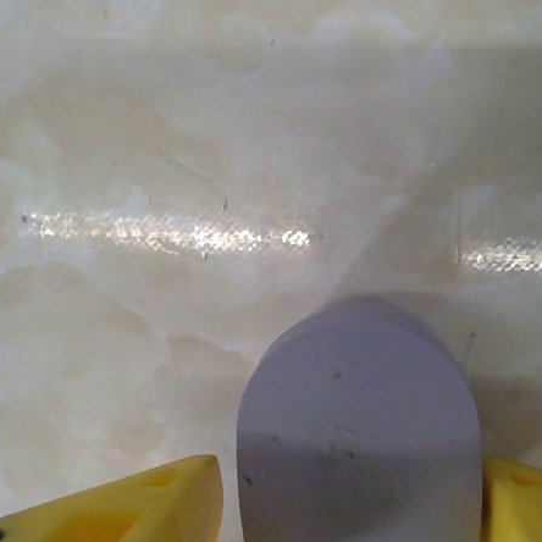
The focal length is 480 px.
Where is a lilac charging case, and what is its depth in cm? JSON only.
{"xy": [358, 427], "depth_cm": 7.6}
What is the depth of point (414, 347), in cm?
7.4
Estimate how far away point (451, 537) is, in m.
0.077
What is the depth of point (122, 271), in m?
0.101
